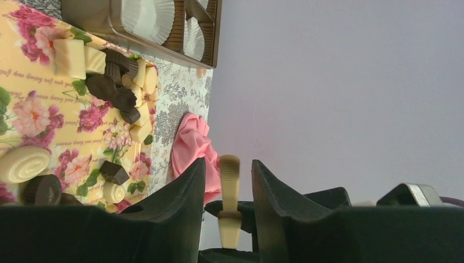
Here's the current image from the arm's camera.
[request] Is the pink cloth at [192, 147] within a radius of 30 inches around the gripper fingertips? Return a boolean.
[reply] True
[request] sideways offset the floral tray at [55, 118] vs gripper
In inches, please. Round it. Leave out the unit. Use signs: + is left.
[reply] 6
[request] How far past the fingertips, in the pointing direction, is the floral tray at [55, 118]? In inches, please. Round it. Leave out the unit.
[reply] 3
